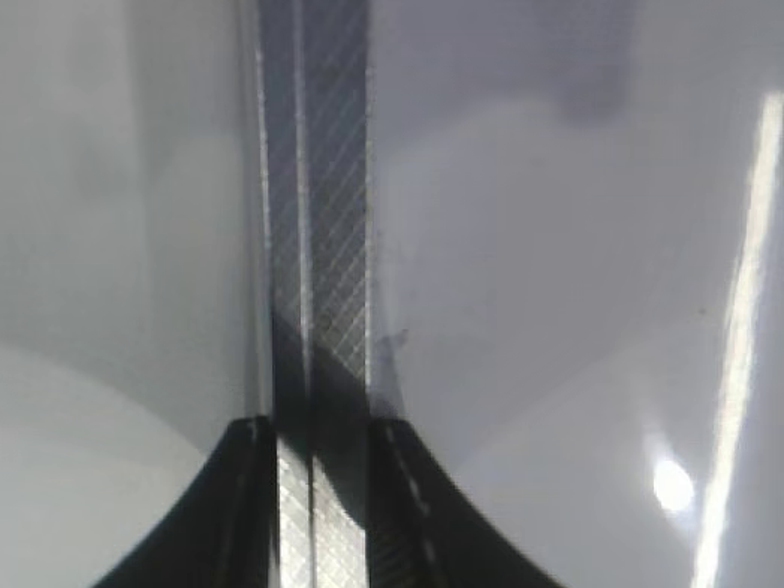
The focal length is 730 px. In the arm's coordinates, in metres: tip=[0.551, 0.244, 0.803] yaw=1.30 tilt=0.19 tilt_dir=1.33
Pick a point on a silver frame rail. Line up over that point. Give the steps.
Silver frame rail: at (320, 246)
Going straight down, the gripper lands at: (311, 451)
Gap right in the picture ≈ 0.002 m
Gap up in the picture ≈ 0.036 m
Picture right, in the arm's axes = (cos(yaw), sin(yaw)) = (cos(1.30), sin(1.30)) = (0.267, 0.964)
Picture up, in the arm's axes = (-sin(yaw), cos(yaw)) = (-0.964, 0.267)
Move = gap right × picture right + gap up × picture up = 0.002 × (0.267, 0.964) + 0.036 × (-0.964, 0.267) = (-0.034, 0.012) m
Target = tip + move = (0.551, 0.244) + (-0.034, 0.012) = (0.517, 0.256) m
Length of the move = √((-0.034)² + 0.012²) = 0.036 m
Lined up before moving (within 0.02 m)? 0.036 ≥ 0.02, so no
